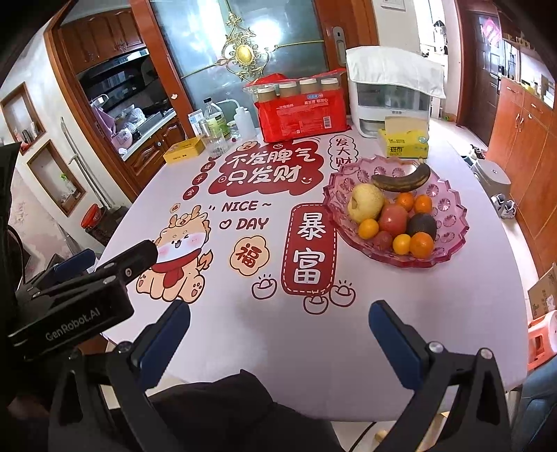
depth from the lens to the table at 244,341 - 0.307 meters
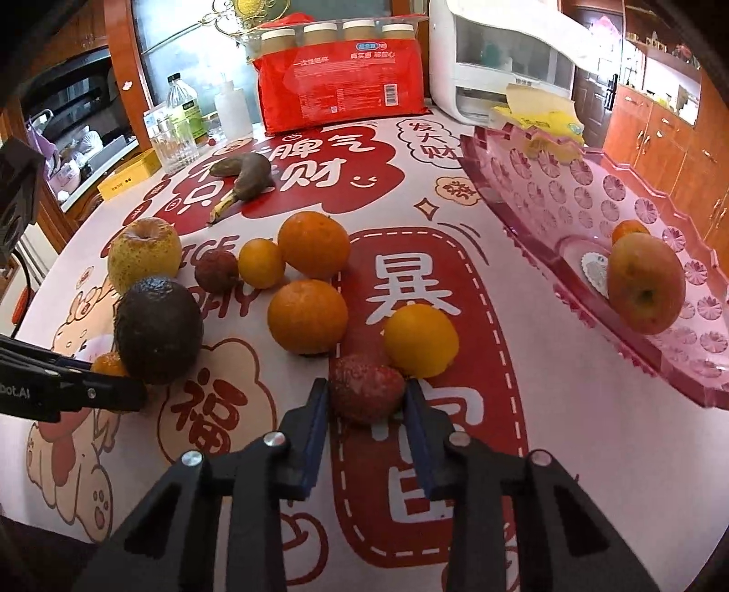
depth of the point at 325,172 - 0.272 meters
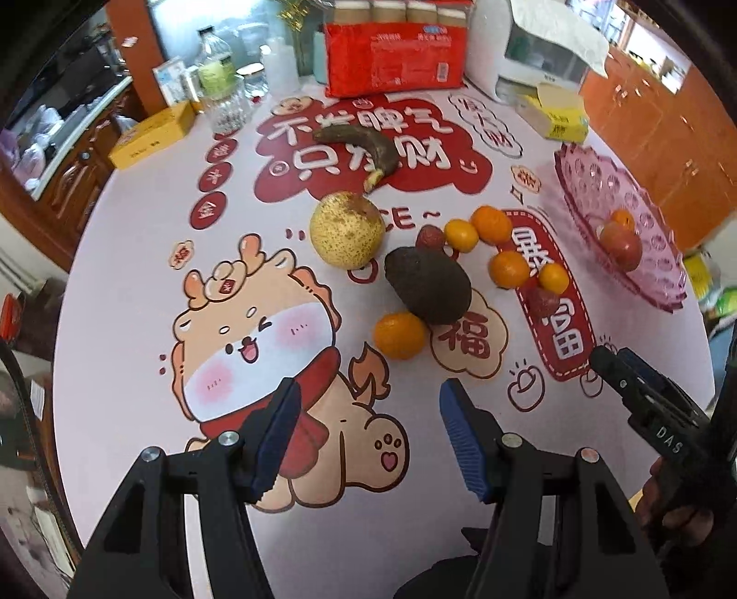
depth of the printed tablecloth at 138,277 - 0.267 meters
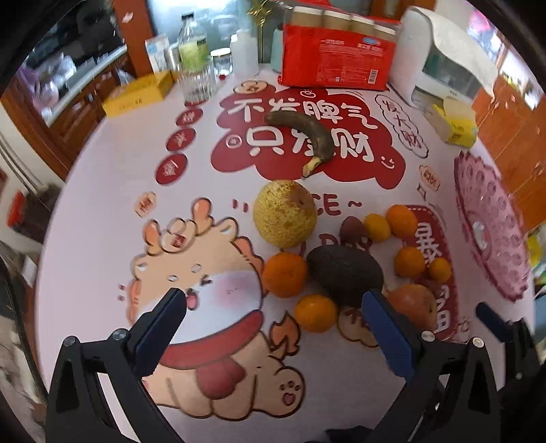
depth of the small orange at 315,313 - 0.177 meters
